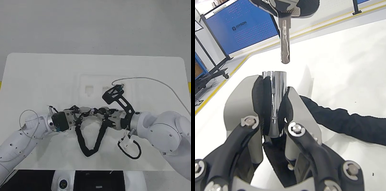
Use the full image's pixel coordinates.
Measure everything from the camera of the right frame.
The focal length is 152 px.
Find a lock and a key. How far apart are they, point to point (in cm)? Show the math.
Lock: pixel (279, 89), depth ~ 11.2 cm
Key: pixel (284, 38), depth ~ 11.4 cm
Difference across the image ~ 3.9 cm
Depth difference = 11.4 - 11.2 = 0.2 cm
Distance = sqrt(difference across the image**2 + depth difference**2) = sqrt(3.9**2 + 0.2**2) = 3.9 cm
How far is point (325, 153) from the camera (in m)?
0.074
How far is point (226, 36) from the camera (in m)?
3.484
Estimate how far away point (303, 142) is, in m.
0.079
